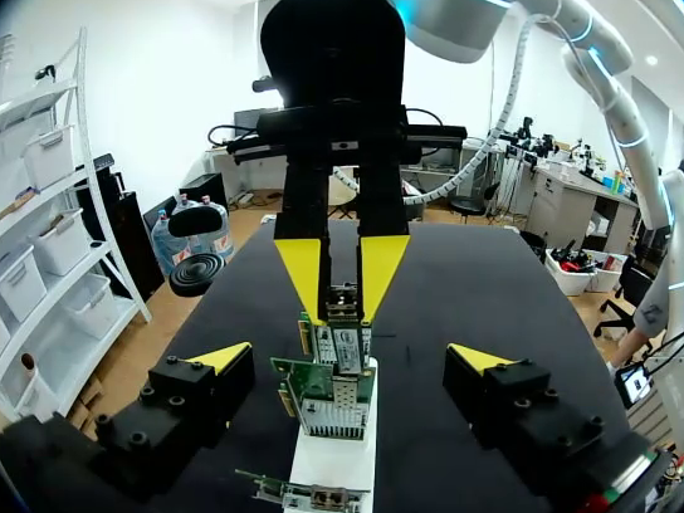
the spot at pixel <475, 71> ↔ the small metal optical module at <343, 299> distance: 314 centimetres
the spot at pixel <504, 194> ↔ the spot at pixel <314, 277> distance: 293 centimetres
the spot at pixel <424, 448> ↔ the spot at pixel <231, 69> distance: 363 centimetres
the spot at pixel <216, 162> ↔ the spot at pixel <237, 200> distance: 53 centimetres
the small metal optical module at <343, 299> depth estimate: 14 centimetres
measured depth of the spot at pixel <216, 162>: 260 centimetres
